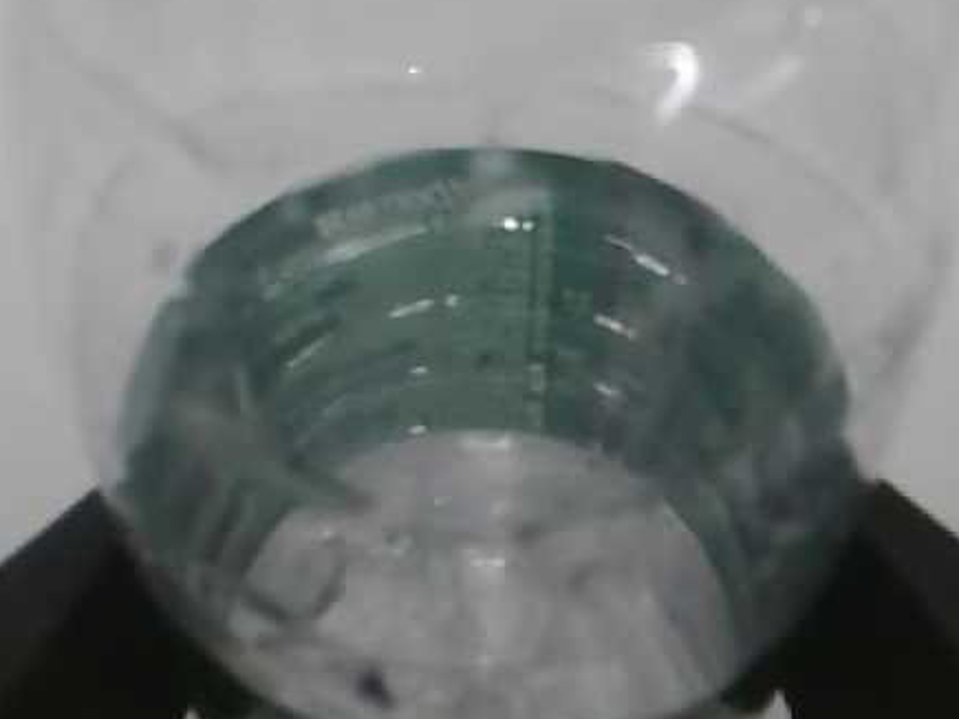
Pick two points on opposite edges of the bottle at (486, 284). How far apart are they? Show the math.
Real span ~ 17.6 cm
Edges: (42, 284), (940, 284)
Apparent span = 940 - 42 = 898 px
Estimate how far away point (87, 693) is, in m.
0.085
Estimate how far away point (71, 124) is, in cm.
24.9
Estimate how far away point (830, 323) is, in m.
0.208
